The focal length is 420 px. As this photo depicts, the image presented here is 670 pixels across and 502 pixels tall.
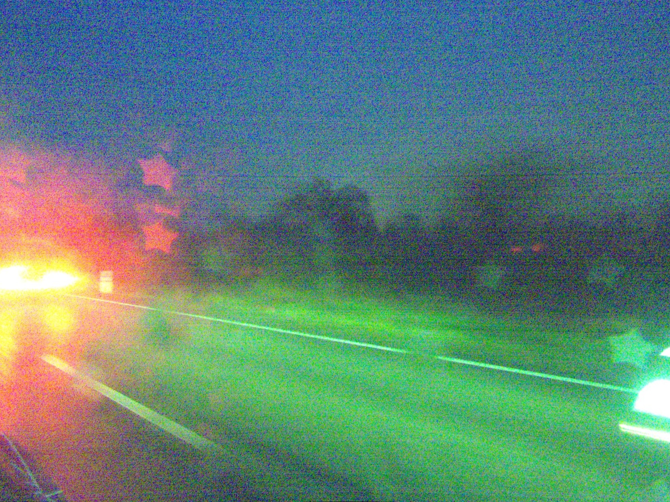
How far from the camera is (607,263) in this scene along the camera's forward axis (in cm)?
787

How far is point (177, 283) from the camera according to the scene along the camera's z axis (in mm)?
19199

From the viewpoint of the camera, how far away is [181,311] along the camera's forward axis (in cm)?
1181

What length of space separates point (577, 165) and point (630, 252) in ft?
6.47

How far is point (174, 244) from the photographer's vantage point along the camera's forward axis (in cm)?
2136

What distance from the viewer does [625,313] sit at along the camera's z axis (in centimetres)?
756

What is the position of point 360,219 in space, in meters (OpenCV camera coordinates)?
(0.78, -0.92, 12.54)

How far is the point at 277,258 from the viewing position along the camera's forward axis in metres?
13.3

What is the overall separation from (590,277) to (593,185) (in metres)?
1.89

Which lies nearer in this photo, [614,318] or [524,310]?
[614,318]

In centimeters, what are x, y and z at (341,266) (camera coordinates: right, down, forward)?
(22, 43, 1236)

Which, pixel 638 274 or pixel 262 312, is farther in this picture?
pixel 262 312

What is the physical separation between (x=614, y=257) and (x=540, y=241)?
1.34 meters

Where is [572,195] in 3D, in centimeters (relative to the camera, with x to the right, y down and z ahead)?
(492, -112, 847)

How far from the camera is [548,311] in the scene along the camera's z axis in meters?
8.50

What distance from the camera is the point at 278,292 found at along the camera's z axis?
14.4 m

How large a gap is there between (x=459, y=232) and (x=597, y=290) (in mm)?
3174

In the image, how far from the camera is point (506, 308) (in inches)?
363

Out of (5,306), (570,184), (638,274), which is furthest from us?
(5,306)

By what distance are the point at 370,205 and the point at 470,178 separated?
3.35 metres

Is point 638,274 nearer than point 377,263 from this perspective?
Yes

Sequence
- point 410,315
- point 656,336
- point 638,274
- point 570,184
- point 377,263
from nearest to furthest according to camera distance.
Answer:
point 656,336 < point 638,274 < point 570,184 < point 410,315 < point 377,263

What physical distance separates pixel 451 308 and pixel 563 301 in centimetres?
243
